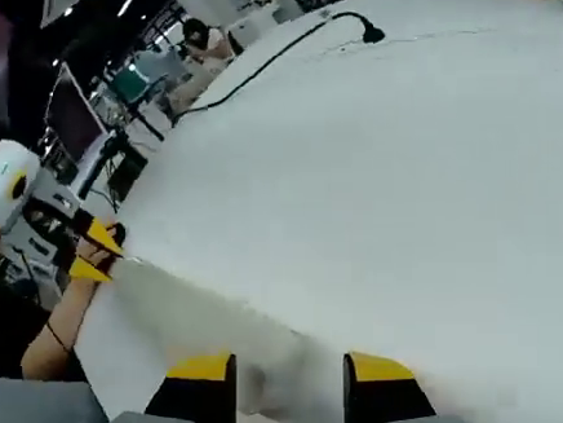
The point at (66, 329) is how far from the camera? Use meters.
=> Depth: 0.340 m.
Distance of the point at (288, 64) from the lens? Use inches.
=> Roughly 18.7 in from the viewpoint.
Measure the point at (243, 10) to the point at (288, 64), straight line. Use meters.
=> Estimated: 4.968 m.
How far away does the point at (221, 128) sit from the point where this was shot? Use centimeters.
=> Roughly 43.3 cm from the viewpoint.
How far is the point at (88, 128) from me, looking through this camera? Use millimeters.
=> It's 573 mm away.
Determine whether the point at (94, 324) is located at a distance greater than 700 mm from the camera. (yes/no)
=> no
